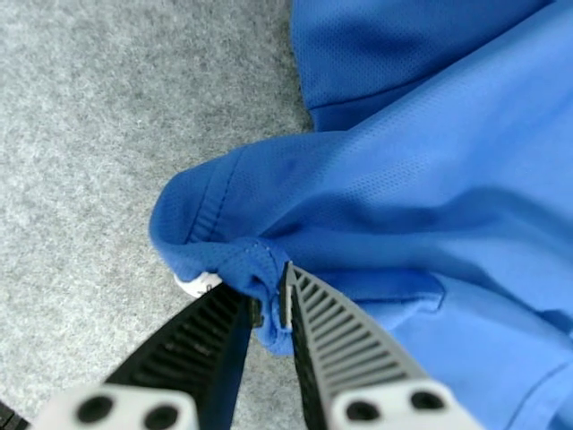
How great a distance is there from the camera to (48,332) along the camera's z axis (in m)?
0.204

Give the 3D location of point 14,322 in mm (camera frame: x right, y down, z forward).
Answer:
(-137, 53, 203)

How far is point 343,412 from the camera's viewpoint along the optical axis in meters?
0.073

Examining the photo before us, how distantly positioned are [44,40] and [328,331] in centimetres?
16.5

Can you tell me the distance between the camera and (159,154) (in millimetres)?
179

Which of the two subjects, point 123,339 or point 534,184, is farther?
point 123,339

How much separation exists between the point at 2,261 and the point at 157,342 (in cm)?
14.9

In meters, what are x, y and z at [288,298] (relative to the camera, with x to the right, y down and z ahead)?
(0.001, 0.024, 0.118)

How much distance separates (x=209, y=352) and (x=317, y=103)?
0.109 metres

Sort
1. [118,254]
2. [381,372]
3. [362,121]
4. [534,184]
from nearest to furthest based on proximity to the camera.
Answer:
[381,372]
[362,121]
[534,184]
[118,254]

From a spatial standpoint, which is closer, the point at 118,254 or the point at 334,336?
the point at 334,336

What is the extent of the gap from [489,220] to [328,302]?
0.099 metres

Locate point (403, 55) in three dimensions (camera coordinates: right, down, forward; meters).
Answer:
(0.046, -0.062, 0.158)

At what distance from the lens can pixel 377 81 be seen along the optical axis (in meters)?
0.161

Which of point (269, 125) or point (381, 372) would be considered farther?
point (269, 125)

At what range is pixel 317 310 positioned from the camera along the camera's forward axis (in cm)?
10.6

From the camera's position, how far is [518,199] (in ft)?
0.557

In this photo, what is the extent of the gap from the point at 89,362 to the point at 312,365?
0.166 m

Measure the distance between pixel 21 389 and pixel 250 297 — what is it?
0.571 feet

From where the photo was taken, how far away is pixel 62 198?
7.30 inches

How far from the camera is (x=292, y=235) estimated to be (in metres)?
0.163

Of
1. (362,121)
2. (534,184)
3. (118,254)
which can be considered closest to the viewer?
(362,121)

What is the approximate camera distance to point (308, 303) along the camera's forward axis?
109mm
